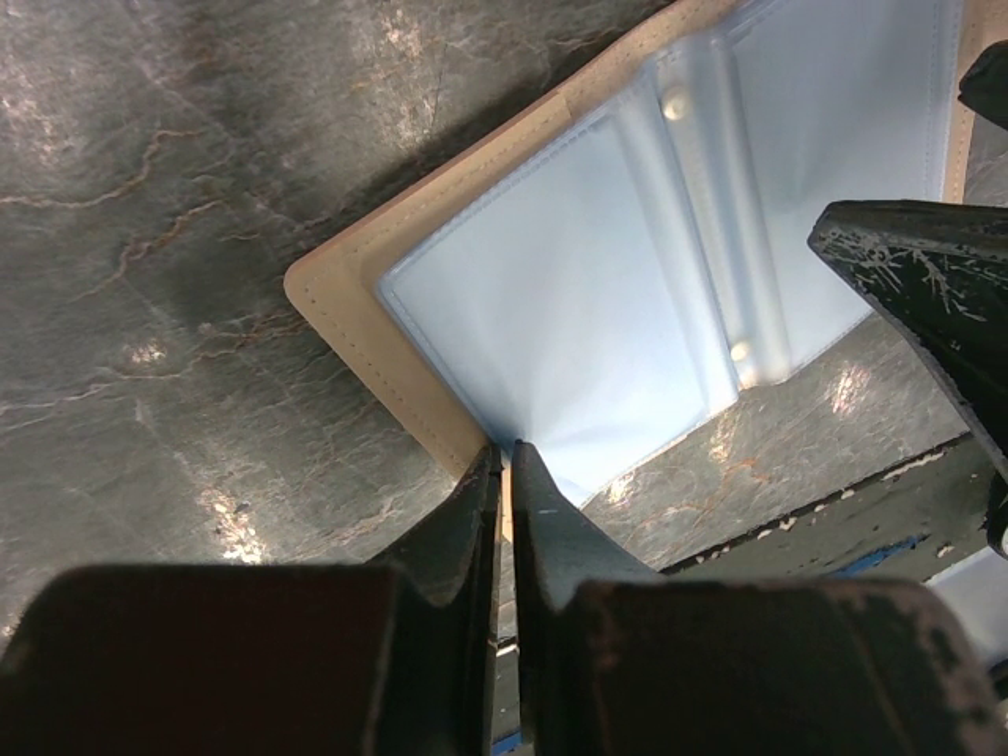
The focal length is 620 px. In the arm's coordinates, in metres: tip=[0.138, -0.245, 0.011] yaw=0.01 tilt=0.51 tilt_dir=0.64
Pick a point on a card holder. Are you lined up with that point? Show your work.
Card holder: at (347, 301)
Spot straight below the gripper: (501, 456)
Offset right in the picture ~ -0.031 m
Offset up in the picture ~ 0.048 m
Picture right, in the arm's axes = (cos(yaw), sin(yaw)) = (cos(0.01), sin(0.01)) = (1.000, 0.010)
Picture up, in the arm's axes = (-sin(yaw), cos(yaw)) = (-0.010, 1.000)
Move = offset right * picture right + offset up * picture up = -0.031 * (1.000, 0.010) + 0.048 * (-0.010, 1.000) = (-0.031, 0.048) m
Goal = tip + move = (0.138, -0.245) + (-0.031, 0.048) = (0.107, -0.197) m
Distance to move = sqrt((-0.031)**2 + 0.048**2) = 0.057 m
Lined up (within 0.02 m)? 0.057 >= 0.02, so no
